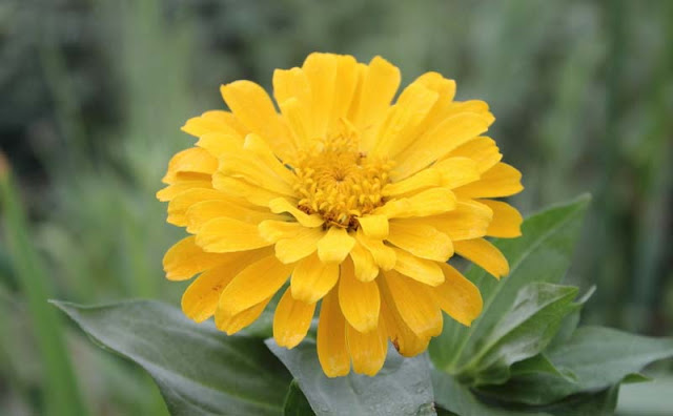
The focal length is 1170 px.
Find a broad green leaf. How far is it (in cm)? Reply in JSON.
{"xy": [525, 270], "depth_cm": 24.9}
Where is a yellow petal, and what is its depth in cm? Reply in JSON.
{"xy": [440, 143], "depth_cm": 23.6}
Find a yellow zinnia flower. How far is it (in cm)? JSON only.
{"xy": [341, 208], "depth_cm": 23.8}
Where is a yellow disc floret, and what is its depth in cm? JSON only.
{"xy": [340, 181], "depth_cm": 24.7}
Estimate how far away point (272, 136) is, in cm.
24.9
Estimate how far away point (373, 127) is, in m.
0.255
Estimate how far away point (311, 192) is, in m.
0.245
